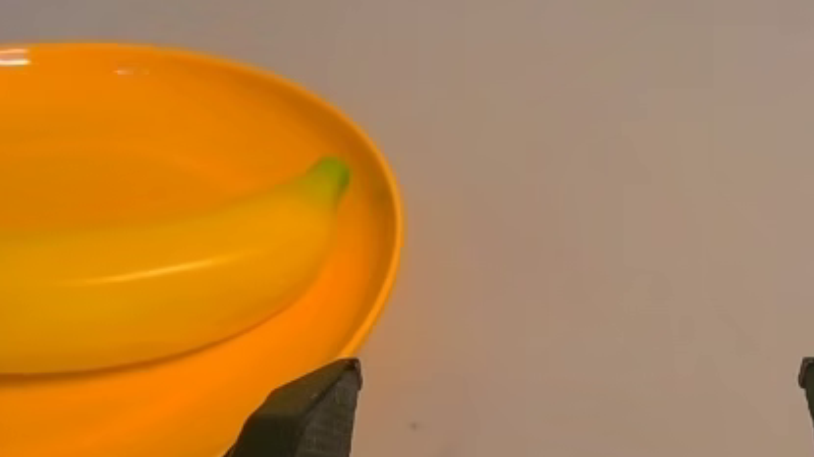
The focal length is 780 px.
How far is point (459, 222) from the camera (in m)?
0.251
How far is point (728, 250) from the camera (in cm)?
25.2
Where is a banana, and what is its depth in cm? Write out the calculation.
Pixel: (91, 297)
Edges: (116, 227), (138, 362)
Size in the image = sqrt((138 - 116)**2 + (362 - 227)**2) = 137 px
True size ~ 3.3 cm
Depth = focal length * true size / size in the image = 780 * 3.3 / 137 = 18.8 cm
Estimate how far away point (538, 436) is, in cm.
19.3
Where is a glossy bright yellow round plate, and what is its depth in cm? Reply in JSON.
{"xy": [26, 134], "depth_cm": 24.9}
